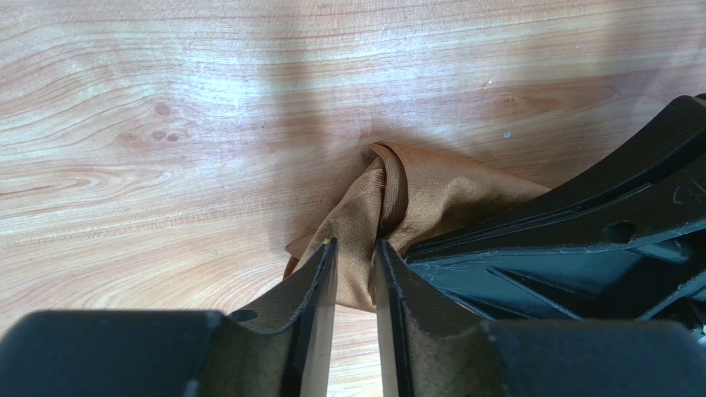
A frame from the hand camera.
From the lens, point (340, 278) is about 0.155 m away.
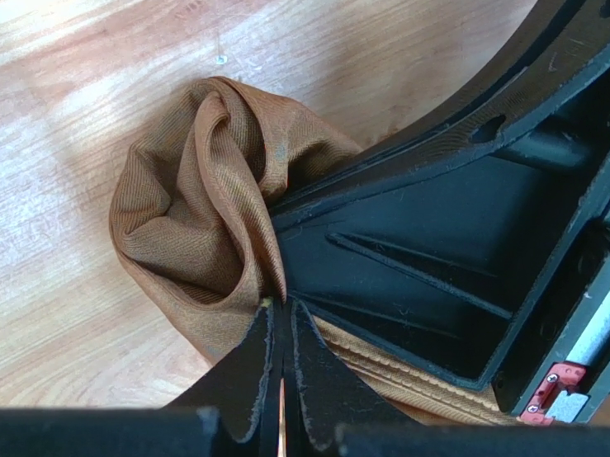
From the lens, point (473, 233) is about 0.134 m away.
